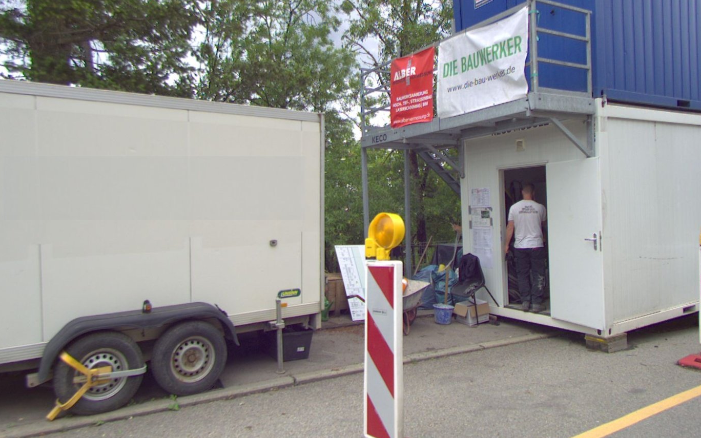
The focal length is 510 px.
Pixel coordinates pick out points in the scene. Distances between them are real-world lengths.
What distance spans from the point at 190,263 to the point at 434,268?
5.11m

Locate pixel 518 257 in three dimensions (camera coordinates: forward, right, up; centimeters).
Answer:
(724, 239, -53)

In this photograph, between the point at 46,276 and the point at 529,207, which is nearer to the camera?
the point at 46,276

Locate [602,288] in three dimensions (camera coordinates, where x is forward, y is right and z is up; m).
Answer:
(6.05, 3.01, -0.80)

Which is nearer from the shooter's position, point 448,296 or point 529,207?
point 529,207

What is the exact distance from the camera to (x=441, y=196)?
1398 centimetres

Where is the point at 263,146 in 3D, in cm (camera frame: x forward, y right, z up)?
(495, -85, 67)

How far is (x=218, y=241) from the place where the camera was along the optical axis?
4751 millimetres

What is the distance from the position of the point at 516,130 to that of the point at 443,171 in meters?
2.35

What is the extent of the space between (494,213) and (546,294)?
1.36 metres

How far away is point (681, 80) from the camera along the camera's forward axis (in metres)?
7.06

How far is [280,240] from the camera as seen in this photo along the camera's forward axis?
5.12 m

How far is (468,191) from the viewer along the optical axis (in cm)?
811

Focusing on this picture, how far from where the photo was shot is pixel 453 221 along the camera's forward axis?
8527 mm

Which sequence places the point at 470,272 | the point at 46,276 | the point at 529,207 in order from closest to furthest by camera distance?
the point at 46,276, the point at 529,207, the point at 470,272

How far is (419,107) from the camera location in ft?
23.8

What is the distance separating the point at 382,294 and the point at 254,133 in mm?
2909

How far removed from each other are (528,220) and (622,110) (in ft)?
5.79

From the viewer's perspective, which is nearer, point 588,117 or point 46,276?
point 46,276

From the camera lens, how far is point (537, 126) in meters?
6.92

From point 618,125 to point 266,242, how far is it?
457cm

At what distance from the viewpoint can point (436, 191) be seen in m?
14.0

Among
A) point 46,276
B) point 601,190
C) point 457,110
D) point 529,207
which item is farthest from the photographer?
point 529,207
